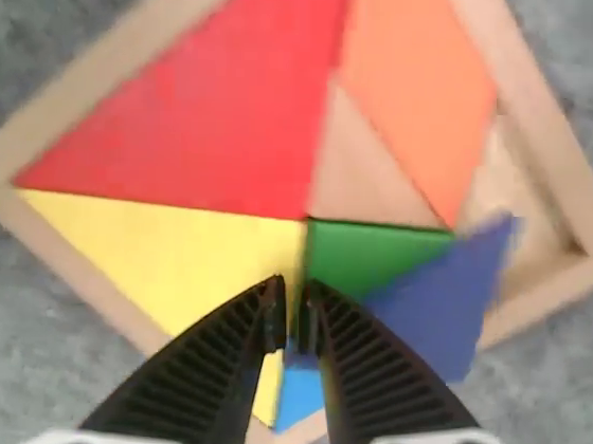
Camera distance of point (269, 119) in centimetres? 11.8
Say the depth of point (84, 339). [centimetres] 15.0
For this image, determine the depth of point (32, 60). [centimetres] 11.7
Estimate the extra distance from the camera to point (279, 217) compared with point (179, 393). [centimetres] 4.0
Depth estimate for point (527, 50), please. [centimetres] 11.2
